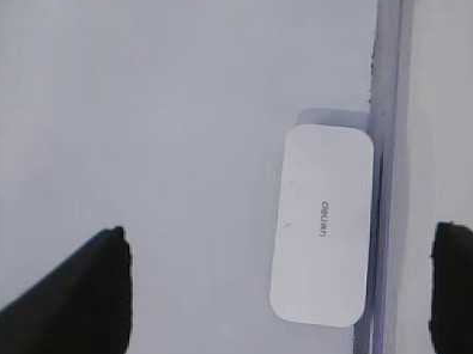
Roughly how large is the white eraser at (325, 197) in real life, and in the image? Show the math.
Actual size ≈ 13.1 cm
Opposite edges: (315, 323), (332, 127)
Size in the image = √((332 − 315)² + (323 − 127)²) = 197 px
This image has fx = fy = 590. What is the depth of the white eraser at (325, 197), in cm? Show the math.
Distance from the camera = focal length × actual size ÷ size in the image = 590 × 13.1 ÷ 197 = 39.2 cm
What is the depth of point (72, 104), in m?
0.439
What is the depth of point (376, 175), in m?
0.421
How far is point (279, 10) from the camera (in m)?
0.456
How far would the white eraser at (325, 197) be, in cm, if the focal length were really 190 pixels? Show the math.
Distance from the camera = focal length × actual size ÷ size in the image = 190 × 13.1 ÷ 197 = 12.6 cm
